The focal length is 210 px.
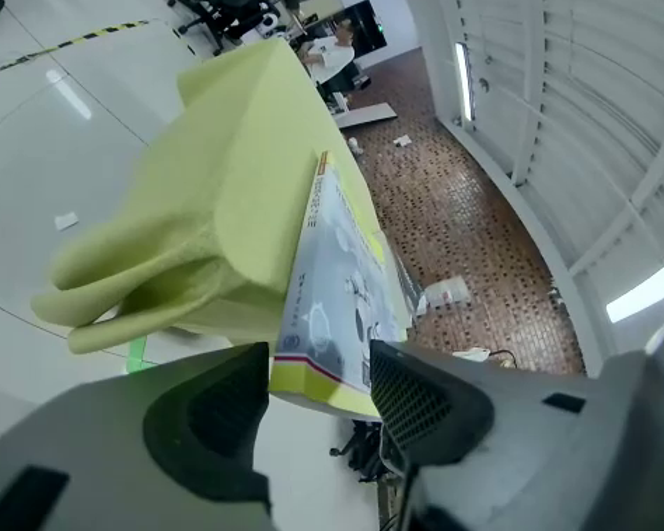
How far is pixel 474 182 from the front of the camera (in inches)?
110.45

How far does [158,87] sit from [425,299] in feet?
9.38

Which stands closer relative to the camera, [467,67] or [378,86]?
[467,67]

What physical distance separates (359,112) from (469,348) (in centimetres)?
526.6

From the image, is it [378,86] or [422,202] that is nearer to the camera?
[422,202]

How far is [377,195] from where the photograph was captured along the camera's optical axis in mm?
3433

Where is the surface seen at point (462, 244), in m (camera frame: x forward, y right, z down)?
(2.565, 1.734, -0.247)

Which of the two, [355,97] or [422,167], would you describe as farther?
[355,97]

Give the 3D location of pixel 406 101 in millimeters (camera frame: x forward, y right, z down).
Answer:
(4227, 1939, -4020)

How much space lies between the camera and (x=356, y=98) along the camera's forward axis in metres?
5.17

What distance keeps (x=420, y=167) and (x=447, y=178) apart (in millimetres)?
533

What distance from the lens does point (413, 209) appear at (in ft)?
10.05

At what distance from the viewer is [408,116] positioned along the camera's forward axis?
3976mm

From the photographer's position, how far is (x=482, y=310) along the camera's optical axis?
85.91 inches

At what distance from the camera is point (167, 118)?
2.375 feet

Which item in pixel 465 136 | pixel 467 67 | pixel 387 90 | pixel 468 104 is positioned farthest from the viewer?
pixel 387 90

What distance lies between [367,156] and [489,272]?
121.45 inches

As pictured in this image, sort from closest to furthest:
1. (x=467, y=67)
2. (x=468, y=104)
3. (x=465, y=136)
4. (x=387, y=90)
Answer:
(x=467, y=67) → (x=468, y=104) → (x=465, y=136) → (x=387, y=90)

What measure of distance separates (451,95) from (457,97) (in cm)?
11.7

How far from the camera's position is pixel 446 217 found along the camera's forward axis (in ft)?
9.18

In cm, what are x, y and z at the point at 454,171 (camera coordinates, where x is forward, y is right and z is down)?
(301.7, 203.7, -149.3)

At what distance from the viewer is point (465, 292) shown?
216.0 cm

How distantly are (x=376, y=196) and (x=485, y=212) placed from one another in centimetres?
171.5
